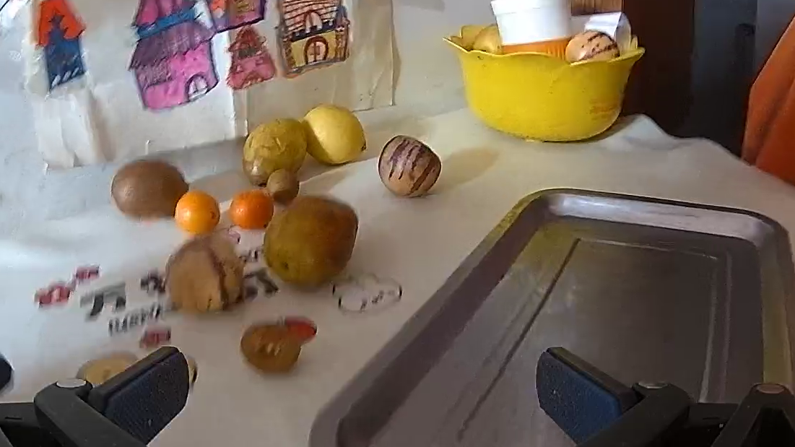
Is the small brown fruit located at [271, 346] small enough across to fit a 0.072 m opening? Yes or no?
Yes
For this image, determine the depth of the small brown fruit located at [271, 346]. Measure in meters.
About 0.249 m
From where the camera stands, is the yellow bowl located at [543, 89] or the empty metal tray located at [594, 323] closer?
The empty metal tray
